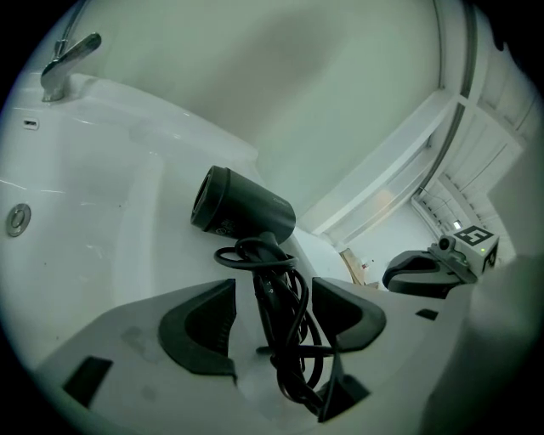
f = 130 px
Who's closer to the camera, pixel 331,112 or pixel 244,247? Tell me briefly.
Pretty sure it's pixel 244,247.

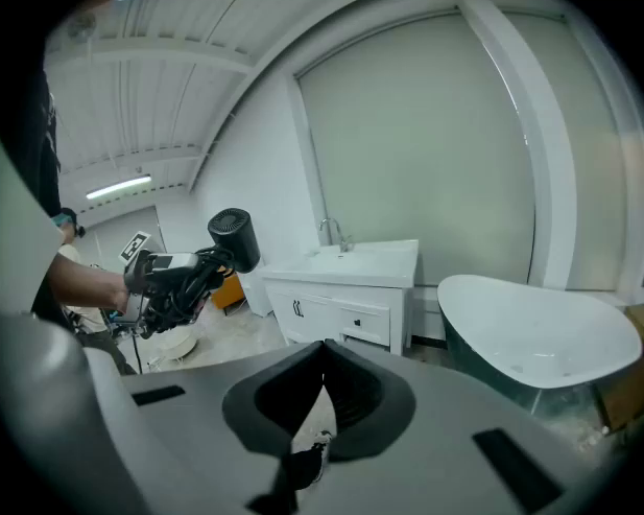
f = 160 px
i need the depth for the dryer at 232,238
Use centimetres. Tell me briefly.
Around 22.3 centimeters.

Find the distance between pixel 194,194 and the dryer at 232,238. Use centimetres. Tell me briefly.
Close to 436.2 centimeters.

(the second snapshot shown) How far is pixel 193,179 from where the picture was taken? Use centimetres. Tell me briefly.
261.0 centimeters, roughly.

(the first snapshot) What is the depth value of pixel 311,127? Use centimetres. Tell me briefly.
Pixel 311,127 sits about 48.3 centimeters away.

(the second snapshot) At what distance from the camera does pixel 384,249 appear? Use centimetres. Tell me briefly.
Looks like 98.5 centimeters.

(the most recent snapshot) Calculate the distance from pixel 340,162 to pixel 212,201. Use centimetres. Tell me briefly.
Roughly 249.8 centimeters.

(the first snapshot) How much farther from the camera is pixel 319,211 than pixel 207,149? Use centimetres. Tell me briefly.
Roughly 73.3 centimeters.

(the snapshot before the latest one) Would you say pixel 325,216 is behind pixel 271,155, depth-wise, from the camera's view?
Yep.

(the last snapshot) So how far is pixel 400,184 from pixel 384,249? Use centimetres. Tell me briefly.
~44.5 centimeters

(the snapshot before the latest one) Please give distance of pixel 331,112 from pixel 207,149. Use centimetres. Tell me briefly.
Somewhere around 53.5 centimeters.

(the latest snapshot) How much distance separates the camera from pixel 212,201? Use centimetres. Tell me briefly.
243.3 centimeters from the camera.

